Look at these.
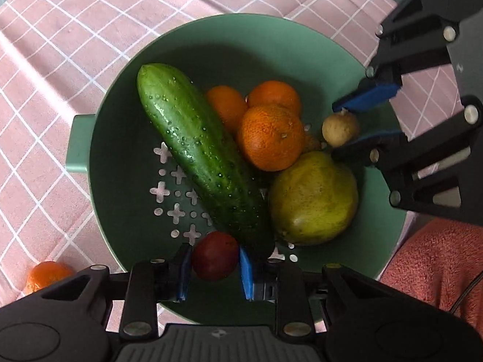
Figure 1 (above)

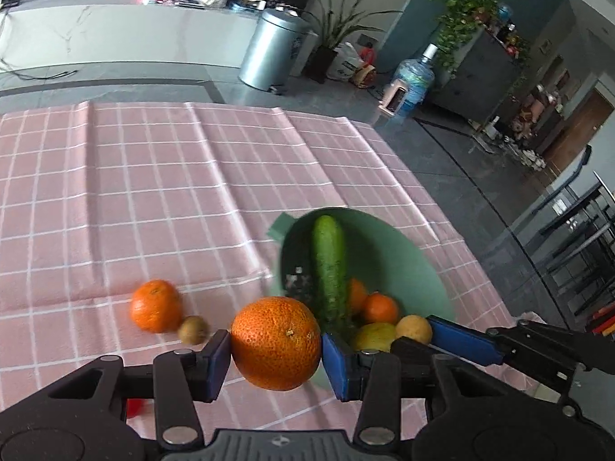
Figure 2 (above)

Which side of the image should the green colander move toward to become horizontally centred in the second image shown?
left
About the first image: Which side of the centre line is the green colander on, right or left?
left
